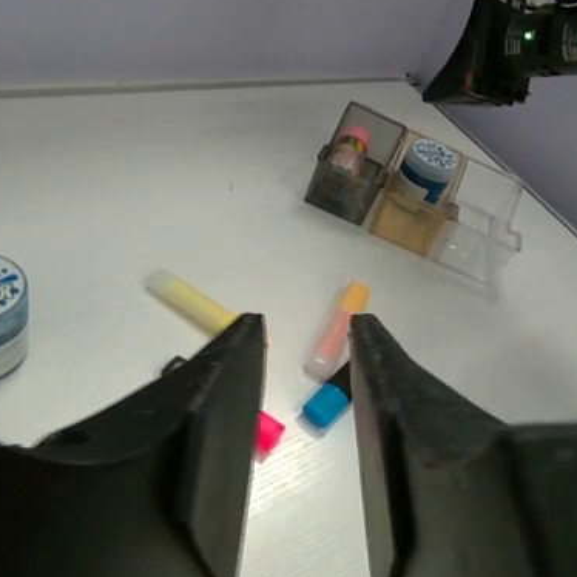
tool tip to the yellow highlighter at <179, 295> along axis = 22.3 centimeters
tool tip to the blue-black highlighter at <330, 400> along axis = 13.9 centimeters
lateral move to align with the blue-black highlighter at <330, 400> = 1.0 centimeters right
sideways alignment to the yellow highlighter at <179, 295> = 12.1 centimeters left
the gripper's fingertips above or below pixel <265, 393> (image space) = above
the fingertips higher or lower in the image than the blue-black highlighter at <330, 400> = higher
